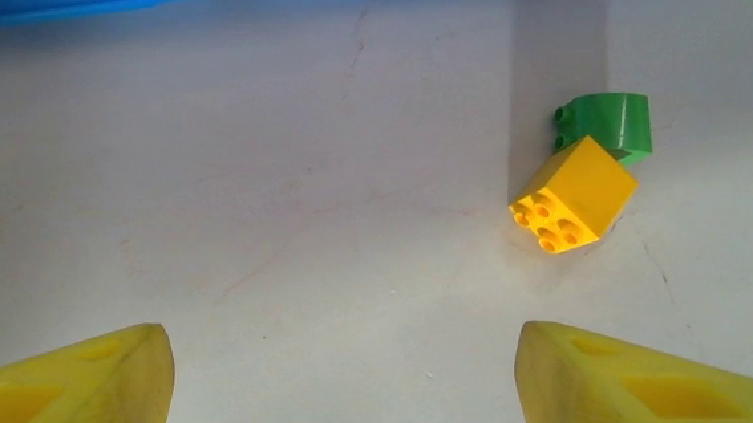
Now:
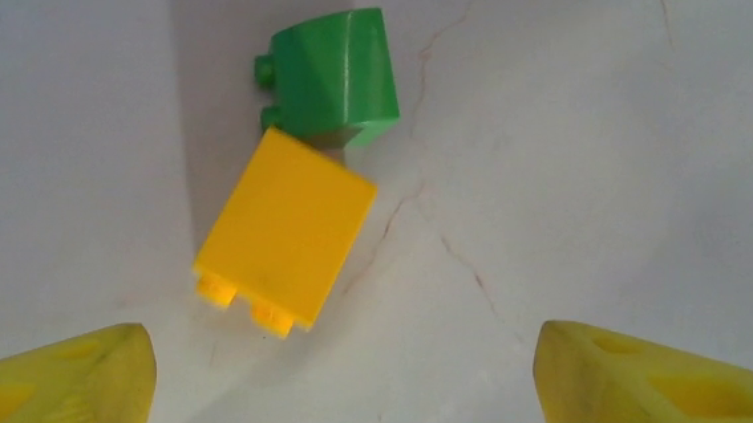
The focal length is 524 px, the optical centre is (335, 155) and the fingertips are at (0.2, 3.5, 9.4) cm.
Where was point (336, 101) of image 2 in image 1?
[615, 135]
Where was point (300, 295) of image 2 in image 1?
[596, 222]
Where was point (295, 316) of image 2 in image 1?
[592, 232]
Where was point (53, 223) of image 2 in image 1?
[436, 159]
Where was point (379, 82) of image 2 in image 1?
[643, 131]
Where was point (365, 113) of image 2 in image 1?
[633, 145]
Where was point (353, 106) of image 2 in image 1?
[626, 140]
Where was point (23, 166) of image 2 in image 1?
[426, 126]
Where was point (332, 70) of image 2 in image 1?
[615, 119]
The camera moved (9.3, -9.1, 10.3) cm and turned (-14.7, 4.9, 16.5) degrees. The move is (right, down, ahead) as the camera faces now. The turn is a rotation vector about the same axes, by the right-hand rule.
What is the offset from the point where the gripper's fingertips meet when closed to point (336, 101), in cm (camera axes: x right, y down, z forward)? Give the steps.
In image 1: (615, 135)
Lens distortion: small
Corrected for the turn = (615, 135) rotated by (14.7, -4.9, -16.5) degrees = (539, -75)
Disparity in x = 539 − 336 = 203 px
Pixels from centre = 539 − 335 = 204 px
Depth = (focal length × move right − pixels from centre × move ahead) ÷ disparity = (524 × 9.3 − 204 × 10.3) ÷ 203 = (4873.2 − 2101.2) ÷ 203 = 2772 ÷ 203 = 13.7 cm
Right of the camera = (x − centre x) × depth ÷ focal length = (336 − 335) × 13.7 ÷ 524 = 0.0 cm
Down from the camera = (y − centre y) × depth ÷ focal length = (101 − 155) × 13.7 ÷ 524 = -1.4 cm
Offset = (right, down, depth) − fingertips = (0.0, -1.4, 13.7) − (0.2, 3.5, 9.4) = (-0.2, -4.9, 4.3) cm
Would closing now pinch that exact spot? no
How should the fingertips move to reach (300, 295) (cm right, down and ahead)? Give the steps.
In image 1: (596, 222)
Lens distortion: small
Corrected for the turn = (596, 222) rotated by (14.7, -4.9, -16.5) degrees = (536, 19)
Disparity in y = 19 − 295 = -276 px
Pixels from centre = 19 − 155 = -136 px
Depth = (focal length × move down − pixels from centre × move ahead) ÷ disparity = (524 × (-9.1) − (-136) × 10.3) ÷ (-276) = (-4768.4 − (-1400.8)) ÷ (-276) = -3367.6 ÷ (-276) = 12.2 cm
Right of the camera = (x − centre x) × depth ÷ focal length = (300 − 335) × 12.2 ÷ 524 = -0.8 cm
Down from the camera = (y − centre y) × depth ÷ focal length = (295 − 155) × 12.2 ÷ 524 = 3.3 cm
Offset = (right, down, depth) − fingertips = (-0.8, 3.3, 12.2) − (0.2, 3.5, 9.4) = (-1.0, -0.2, 2.8) cm
Would closing now pinch that exact spot? no
